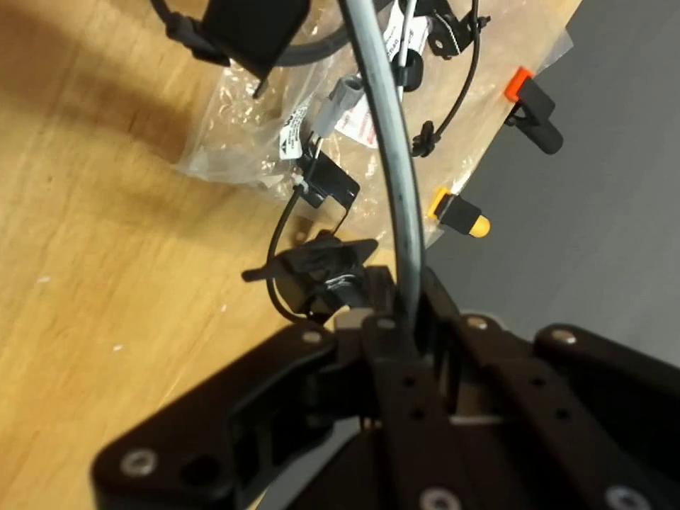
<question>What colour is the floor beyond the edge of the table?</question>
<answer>Dark grey</answer>
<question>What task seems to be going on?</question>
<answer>The gripper seems to be handling a grey cable or tube above a table with cables and plastic packaging on it.</answer>
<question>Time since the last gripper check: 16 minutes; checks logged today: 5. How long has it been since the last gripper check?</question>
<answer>It has been 16 minutes since the last gripper check.</answer>
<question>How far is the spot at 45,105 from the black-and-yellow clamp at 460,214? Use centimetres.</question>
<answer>34.6 centimetres.</answer>
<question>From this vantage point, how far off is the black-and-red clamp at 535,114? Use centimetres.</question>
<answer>47.0 centimetres.</answer>
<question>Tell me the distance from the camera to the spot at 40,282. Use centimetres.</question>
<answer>26.0 centimetres.</answer>
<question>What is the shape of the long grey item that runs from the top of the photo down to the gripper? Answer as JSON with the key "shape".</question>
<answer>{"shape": "long, thin and slightly curved"}</answer>
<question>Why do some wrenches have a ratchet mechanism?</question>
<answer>A ratchet lets you keep turning a fastener in one direction without lifting the wrench off and repositioning it each time.</answer>
